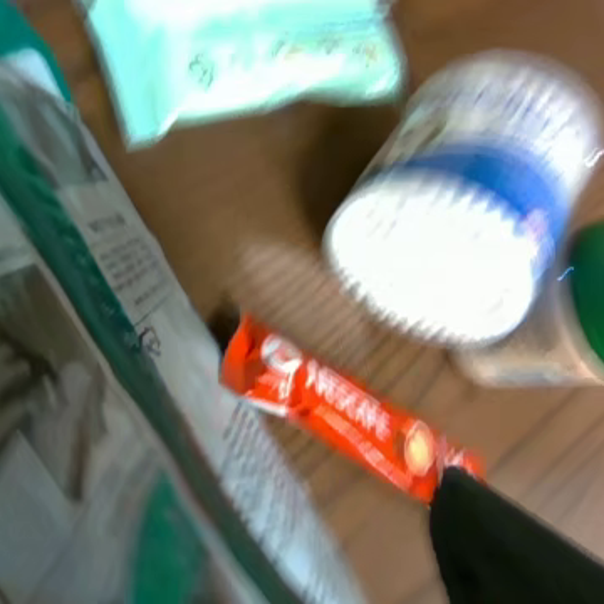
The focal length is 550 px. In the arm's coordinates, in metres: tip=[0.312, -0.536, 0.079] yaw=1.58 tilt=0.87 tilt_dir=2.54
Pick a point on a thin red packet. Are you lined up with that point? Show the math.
Thin red packet: at (277, 376)
Spot straight below the gripper: (76, 464)
Error right in the image: about 0.062 m
Error up in the image: about 0.028 m
Image right, in the arm's axes = (cos(yaw), sin(yaw)) = (cos(1.58), sin(1.58)) = (-0.009, 1.000)
Image up, in the arm's axes = (-sin(yaw), cos(yaw)) = (-1.000, -0.009)
Move = error right * image right + error up * image up = 0.062 * (-0.009, 1.000) + 0.028 * (-1.000, -0.009) = (-0.029, 0.062) m
Target = tip + move = (0.312, -0.536) + (-0.029, 0.062) = (0.283, -0.474) m
Length of the move = sqrt((-0.029)^2 + 0.062^2) = 0.068 m
Lined up (within 0.02 m)? 0.068 >= 0.02, so no
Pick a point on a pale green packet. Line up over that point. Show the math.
Pale green packet: at (207, 61)
Spot straight below the gripper: (76, 464)
Error right in the image: about 0.024 m
Error up in the image: about 0.129 m
Image right, in the arm's axes = (cos(yaw), sin(yaw)) = (cos(1.58), sin(1.58)) = (-0.009, 1.000)
Image up, in the arm's axes = (-sin(yaw), cos(yaw)) = (-1.000, -0.009)
Move = error right * image right + error up * image up = 0.024 * (-0.009, 1.000) + 0.129 * (-1.000, -0.009) = (-0.129, 0.023) m
Target = tip + move = (0.312, -0.536) + (-0.129, 0.023) = (0.183, -0.513) m
Length of the move = sqrt((-0.129)^2 + 0.023^2) = 0.131 m
Lined up before moving (within 0.02 m)? 0.131 >= 0.02, so no
